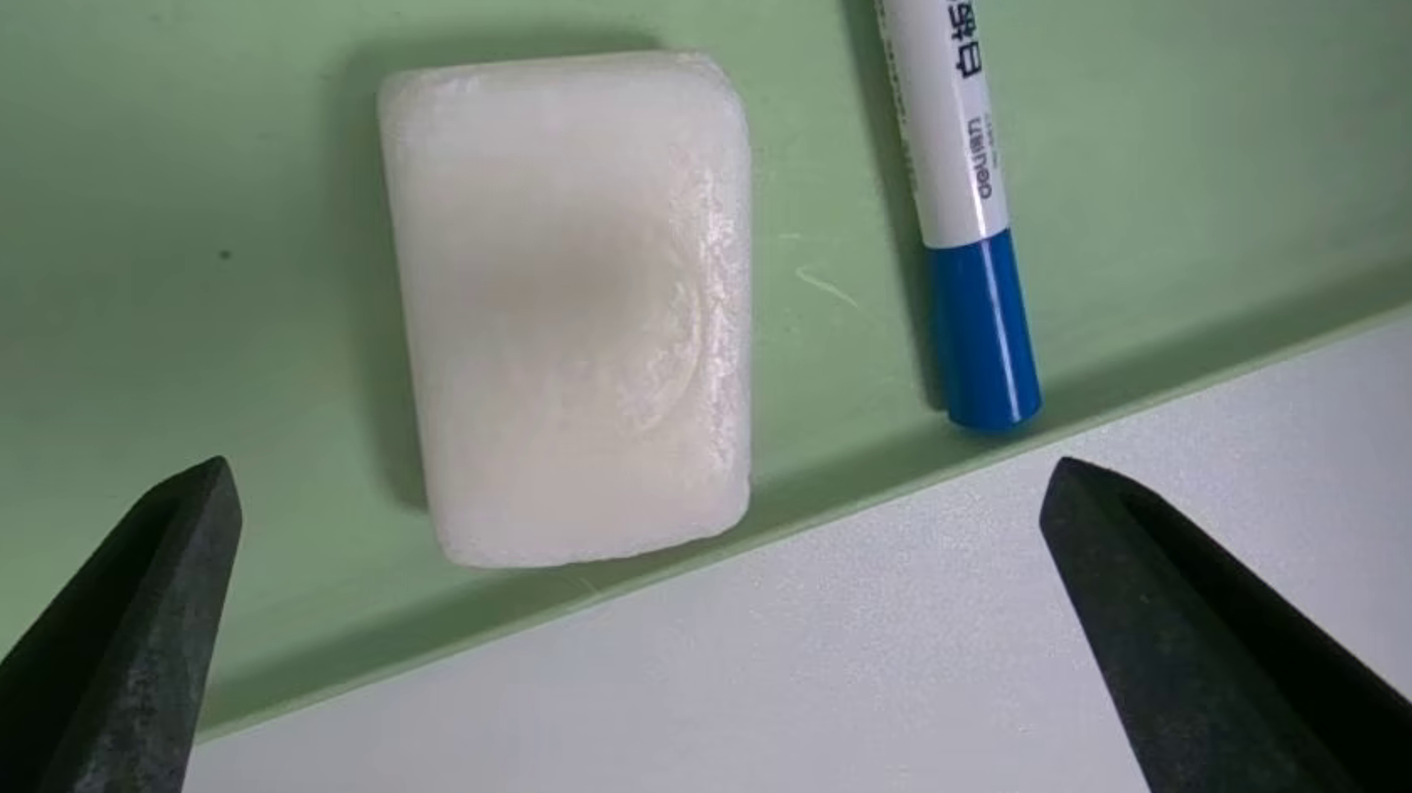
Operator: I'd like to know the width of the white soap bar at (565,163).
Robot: 5.9 cm.
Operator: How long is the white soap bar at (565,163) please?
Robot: 8.4 cm.
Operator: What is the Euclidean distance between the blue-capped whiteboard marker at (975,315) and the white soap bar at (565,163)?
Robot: 8.6 cm.
